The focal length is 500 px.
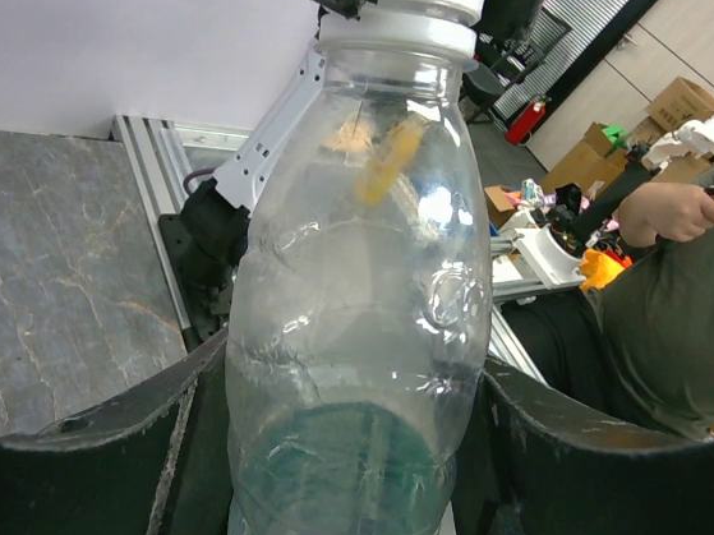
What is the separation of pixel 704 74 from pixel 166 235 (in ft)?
11.810

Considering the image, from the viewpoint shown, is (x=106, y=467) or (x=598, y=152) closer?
(x=106, y=467)

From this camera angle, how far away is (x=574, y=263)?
1064mm

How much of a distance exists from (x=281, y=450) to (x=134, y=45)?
736 mm

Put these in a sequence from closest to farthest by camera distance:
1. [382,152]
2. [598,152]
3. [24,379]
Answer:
[382,152] → [24,379] → [598,152]

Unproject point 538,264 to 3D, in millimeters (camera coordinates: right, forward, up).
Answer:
(382, 1059, 6)

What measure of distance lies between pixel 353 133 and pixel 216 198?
1.552 feet

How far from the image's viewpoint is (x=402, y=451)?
8.9 cm

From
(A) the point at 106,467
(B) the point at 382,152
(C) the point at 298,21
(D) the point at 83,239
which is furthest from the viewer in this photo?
(C) the point at 298,21

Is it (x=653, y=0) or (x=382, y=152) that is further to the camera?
(x=653, y=0)

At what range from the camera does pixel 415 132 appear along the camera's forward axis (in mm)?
90

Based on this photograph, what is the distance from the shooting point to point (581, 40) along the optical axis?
3606mm

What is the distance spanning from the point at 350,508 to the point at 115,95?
0.781 meters

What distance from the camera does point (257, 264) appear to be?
93 millimetres

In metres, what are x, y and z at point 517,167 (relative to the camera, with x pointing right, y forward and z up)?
(1.184, 3.681, 0.735)

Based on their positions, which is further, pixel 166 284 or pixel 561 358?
pixel 561 358

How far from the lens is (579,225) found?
1.038 m

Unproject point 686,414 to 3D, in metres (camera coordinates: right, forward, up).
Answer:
(0.655, 1.001, -0.292)

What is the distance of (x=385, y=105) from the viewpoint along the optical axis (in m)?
0.090

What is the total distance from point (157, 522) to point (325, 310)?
1.57 inches

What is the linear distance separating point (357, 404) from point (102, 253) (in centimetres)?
58.9

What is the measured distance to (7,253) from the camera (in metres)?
0.527

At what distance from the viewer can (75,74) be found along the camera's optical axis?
0.667m
